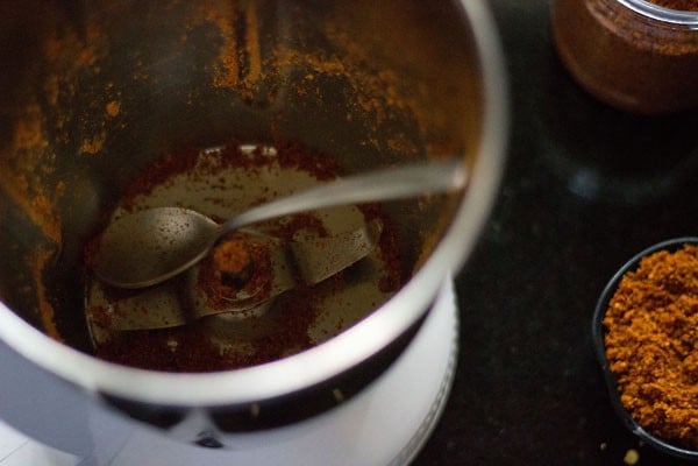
Length of the grinder blade (longest side)?
4 inches
